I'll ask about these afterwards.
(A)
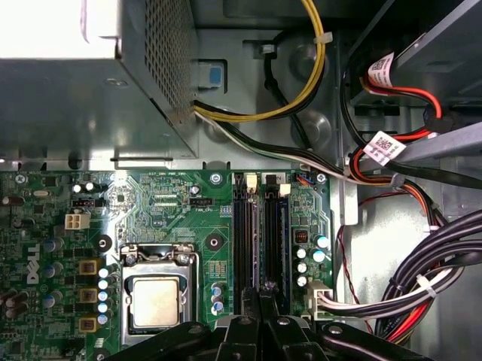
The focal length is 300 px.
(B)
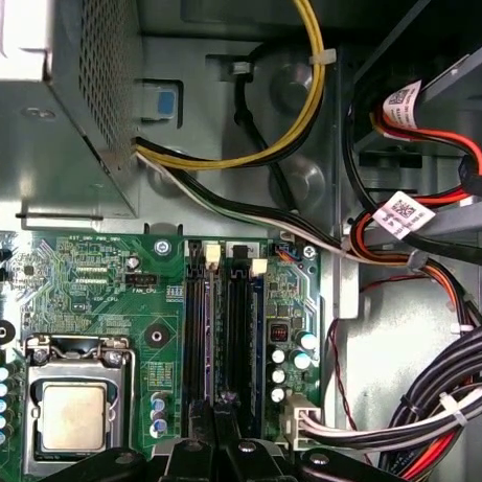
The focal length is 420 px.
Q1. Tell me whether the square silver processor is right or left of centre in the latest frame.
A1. left

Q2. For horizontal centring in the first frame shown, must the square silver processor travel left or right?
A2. right

